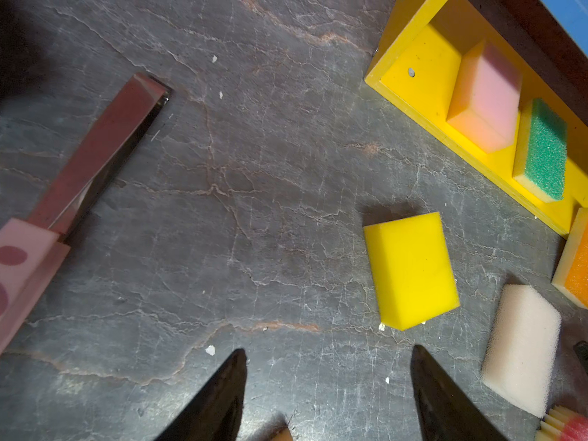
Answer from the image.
For the fingers to line up with the small yellow sponge at 411,268, the hand should shift 7 centimeters to the right.
The forward distance from the fingertips along the gripper's axis to the small yellow sponge at 411,268 is 11 centimeters.
